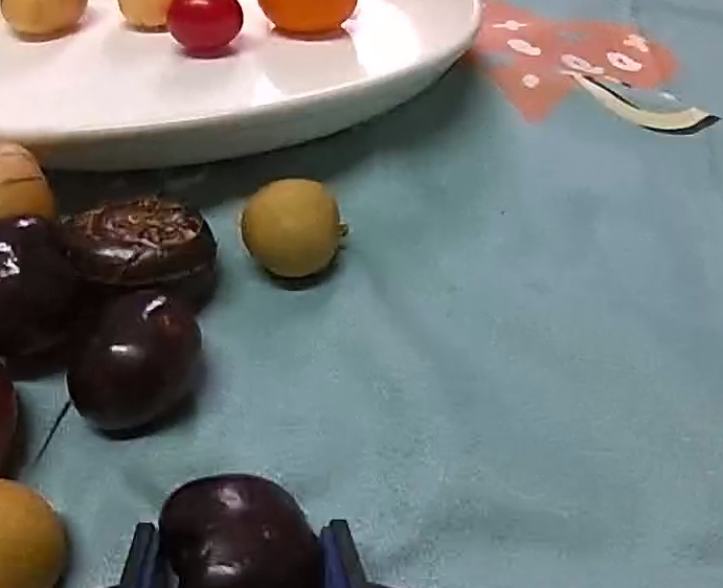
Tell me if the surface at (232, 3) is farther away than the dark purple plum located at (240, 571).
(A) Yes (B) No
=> (A) Yes
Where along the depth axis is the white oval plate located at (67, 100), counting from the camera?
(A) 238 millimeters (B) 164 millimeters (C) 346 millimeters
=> (A) 238 millimeters
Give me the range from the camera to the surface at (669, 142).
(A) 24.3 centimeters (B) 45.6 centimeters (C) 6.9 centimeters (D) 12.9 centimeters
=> (A) 24.3 centimeters
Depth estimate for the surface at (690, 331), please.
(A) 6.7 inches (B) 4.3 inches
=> (A) 6.7 inches
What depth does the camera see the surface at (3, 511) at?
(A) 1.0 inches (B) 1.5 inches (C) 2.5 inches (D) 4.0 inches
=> (D) 4.0 inches
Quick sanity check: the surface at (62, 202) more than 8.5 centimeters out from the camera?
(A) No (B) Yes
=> (B) Yes
